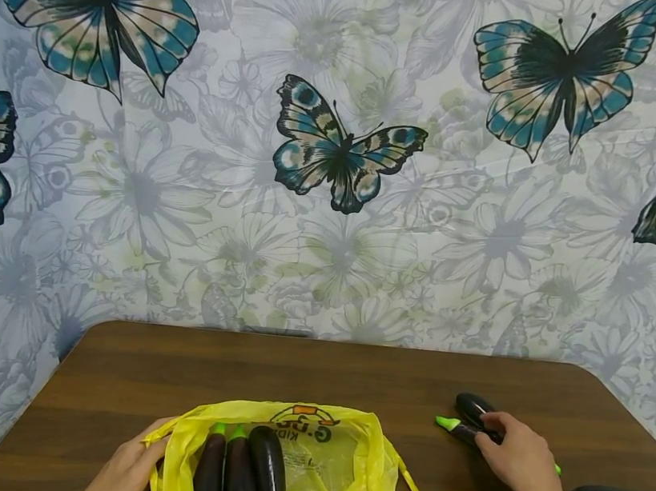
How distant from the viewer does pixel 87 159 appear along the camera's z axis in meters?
0.536

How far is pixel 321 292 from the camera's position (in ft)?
2.284

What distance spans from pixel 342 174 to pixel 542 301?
47.9cm

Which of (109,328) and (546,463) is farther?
(109,328)

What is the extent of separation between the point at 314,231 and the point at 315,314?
0.659 ft

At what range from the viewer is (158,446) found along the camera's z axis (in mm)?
409

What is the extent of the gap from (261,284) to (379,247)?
0.232 meters

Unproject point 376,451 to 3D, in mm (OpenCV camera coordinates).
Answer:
(63, 298, 485)

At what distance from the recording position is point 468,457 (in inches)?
21.76

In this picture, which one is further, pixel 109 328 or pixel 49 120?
pixel 109 328

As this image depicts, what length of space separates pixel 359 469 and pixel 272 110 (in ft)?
1.817

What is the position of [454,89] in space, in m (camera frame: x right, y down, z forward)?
(0.174, -0.240, 0.531)

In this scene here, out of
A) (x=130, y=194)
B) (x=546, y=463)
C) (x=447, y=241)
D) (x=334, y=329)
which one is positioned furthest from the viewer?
(x=334, y=329)

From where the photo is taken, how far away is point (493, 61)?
0.507 m

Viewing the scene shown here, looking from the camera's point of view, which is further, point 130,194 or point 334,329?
point 334,329

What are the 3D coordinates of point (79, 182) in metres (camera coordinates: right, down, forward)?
(-0.387, -0.109, 0.550)

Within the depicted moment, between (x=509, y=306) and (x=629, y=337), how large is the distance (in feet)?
0.918

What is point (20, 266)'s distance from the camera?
443 mm

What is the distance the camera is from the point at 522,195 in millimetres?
606

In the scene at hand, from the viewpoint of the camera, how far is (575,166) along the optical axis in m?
0.608

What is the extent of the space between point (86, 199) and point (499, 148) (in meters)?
0.640

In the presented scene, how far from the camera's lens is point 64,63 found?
46.5 centimetres

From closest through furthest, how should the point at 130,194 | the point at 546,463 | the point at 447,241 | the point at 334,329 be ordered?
the point at 546,463
the point at 130,194
the point at 447,241
the point at 334,329
